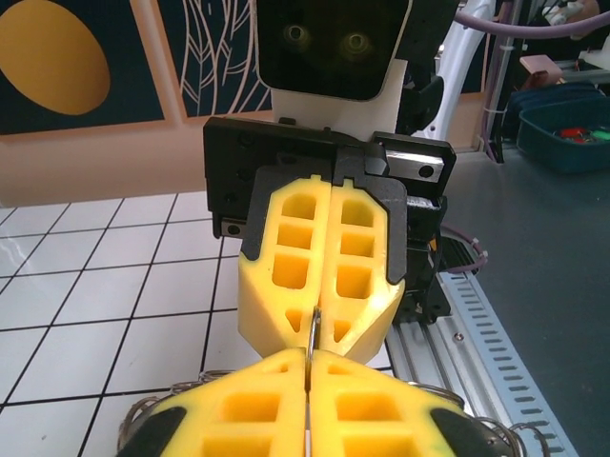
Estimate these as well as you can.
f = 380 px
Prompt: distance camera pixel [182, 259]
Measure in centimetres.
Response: 54.3 cm

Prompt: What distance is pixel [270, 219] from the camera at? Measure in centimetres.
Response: 11.9 cm

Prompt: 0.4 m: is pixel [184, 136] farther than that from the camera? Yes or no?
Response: yes

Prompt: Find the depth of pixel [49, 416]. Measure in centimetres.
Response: 36.7 cm

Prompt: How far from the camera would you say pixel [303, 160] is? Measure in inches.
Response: 5.5 in

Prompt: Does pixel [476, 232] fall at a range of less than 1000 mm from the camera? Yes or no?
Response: yes

